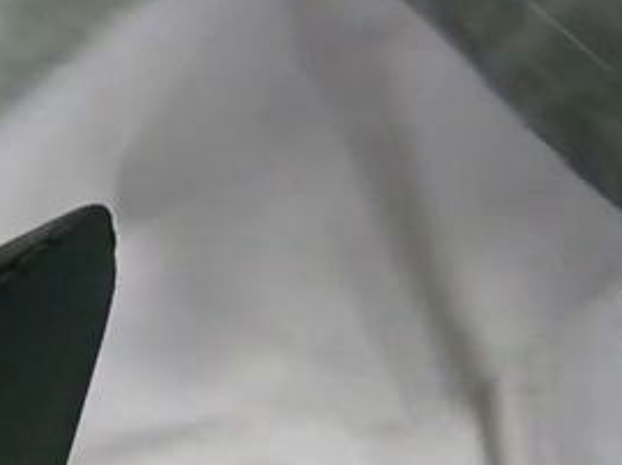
Question: Looking at this photo, what's the depth of the surface at [602, 1]?
A) 37.1cm
B) 59.1cm
C) 14.7cm
D) 23.3cm
Answer: C

Question: What's the camera depth reading for the surface at [360, 397]?
A) 8.4cm
B) 18.3cm
C) 12.4cm
D) 5.7cm
Answer: B

Question: How far does the surface at [408, 125] lie from the point of view of this shot?
A) 8.1cm
B) 15.9cm
C) 31.4cm
D) 61.9cm
Answer: B

Question: I want to know how far the surface at [484, 159] is from the camera.
A) 23.6cm
B) 16.0cm
Answer: B

Question: i need the depth for the surface at [206, 134]
A) 10.0cm
B) 16.4cm
C) 26.7cm
D) 43.6cm
Answer: B

Question: In three-dimensional space, how far apart are the surface at [206, 134] and the surface at [360, 397]?
A) 9.2cm
B) 6.1cm
Answer: B

Question: Need depth of the surface at [501, 270] from the camera.
A) 16.9cm
B) 28.9cm
C) 49.2cm
Answer: A

Question: From the viewpoint of this shot, is the surface at [533, 5] under 21cm away?
A) No
B) Yes
Answer: B

